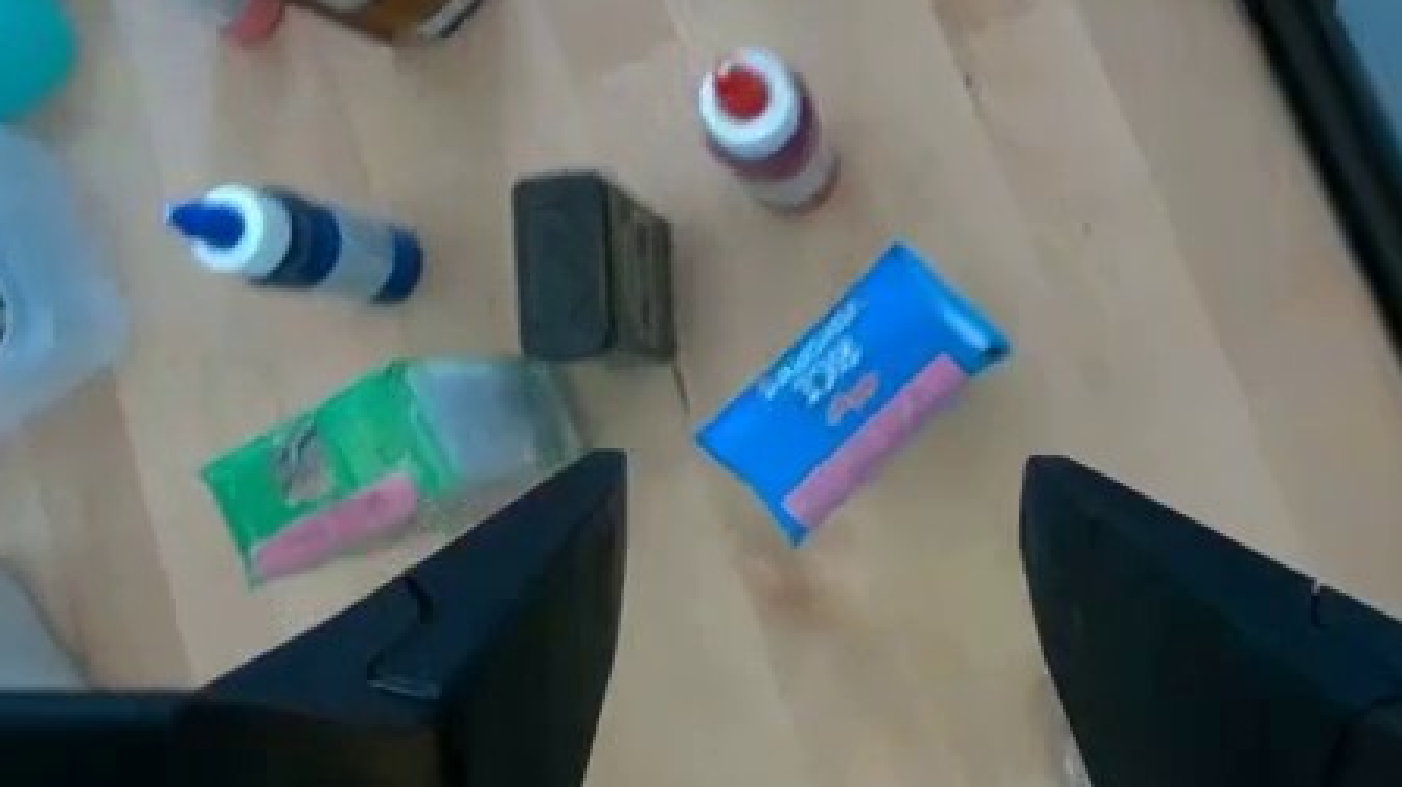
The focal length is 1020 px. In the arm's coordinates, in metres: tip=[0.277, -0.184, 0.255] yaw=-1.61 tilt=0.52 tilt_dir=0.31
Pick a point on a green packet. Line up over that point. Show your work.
Green packet: pixel (409, 456)
Spot straight below the gripper: (883, 475)
Error right in the image ≈ -0.127 m
Error up in the image ≈ 0.005 m
Image right, in the arm's axes = (cos(yaw), sin(yaw)) = (cos(-1.61), sin(-1.61)) = (-0.039, -0.999)
Image up, in the arm's axes = (-sin(yaw), cos(yaw)) = (0.999, -0.039)
Move = error right × image right + error up × image up = -0.127 × (-0.039, -0.999) + 0.005 × (0.999, -0.039) = (0.010, 0.127) m
Target = tip + move = (0.277, -0.184) + (0.010, 0.127) = (0.287, -0.057) m
Length of the move = √(0.010² + 0.127²) = 0.127 m
Already lined up (within 0.02 m)? 0.127 ≥ 0.02, so no
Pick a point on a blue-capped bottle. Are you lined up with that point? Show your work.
Blue-capped bottle: pixel (274, 236)
Spot straight below the gripper: (883, 475)
Error right in the image ≈ -0.194 m
Error up in the image ≈ 0.074 m
Image right, in the arm's axes = (cos(yaw), sin(yaw)) = (cos(-1.61), sin(-1.61)) = (-0.039, -0.999)
Image up, in the arm's axes = (-sin(yaw), cos(yaw)) = (0.999, -0.039)
Move = error right × image right + error up × image up = -0.194 × (-0.039, -0.999) + 0.074 × (0.999, -0.039) = (0.081, 0.191) m
Target = tip + move = (0.277, -0.184) + (0.081, 0.191) = (0.358, 0.007) m
Length of the move = √(0.081² + 0.191²) = 0.207 m
Lined up (within 0.02 m)? 0.207 ≥ 0.02, so no
